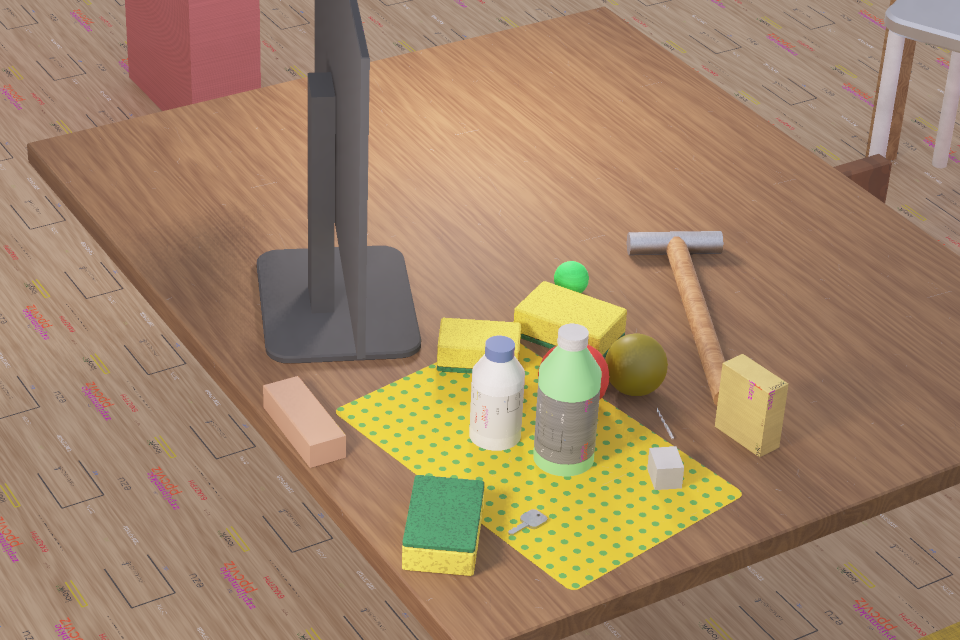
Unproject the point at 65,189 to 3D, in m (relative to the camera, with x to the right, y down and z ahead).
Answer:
(-0.501, -0.158, 2.648)

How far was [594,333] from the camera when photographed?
2367mm

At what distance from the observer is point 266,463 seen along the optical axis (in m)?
3.261

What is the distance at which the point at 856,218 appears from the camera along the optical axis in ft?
8.739

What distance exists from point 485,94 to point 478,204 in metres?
0.283

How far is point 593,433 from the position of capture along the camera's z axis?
7.233ft

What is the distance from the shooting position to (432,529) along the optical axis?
6.830ft

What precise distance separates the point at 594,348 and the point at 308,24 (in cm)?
231.6

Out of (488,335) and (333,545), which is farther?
(333,545)

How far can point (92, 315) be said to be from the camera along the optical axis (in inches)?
140.40

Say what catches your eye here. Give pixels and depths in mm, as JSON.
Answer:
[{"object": "ball", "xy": [636, 364], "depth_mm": 2294}, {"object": "bottle", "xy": [497, 396], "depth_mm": 2208}]

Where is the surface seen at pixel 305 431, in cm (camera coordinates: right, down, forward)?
(-17.6, 11.3, 221.0)

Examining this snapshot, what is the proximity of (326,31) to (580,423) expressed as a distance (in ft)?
1.747

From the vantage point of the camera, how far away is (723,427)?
228.5 cm

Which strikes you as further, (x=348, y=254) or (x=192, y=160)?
(x=192, y=160)

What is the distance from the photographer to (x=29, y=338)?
350.4cm

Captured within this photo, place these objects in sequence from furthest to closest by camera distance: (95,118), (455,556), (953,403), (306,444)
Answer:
(95,118)
(953,403)
(306,444)
(455,556)

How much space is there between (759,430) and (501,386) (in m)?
0.271
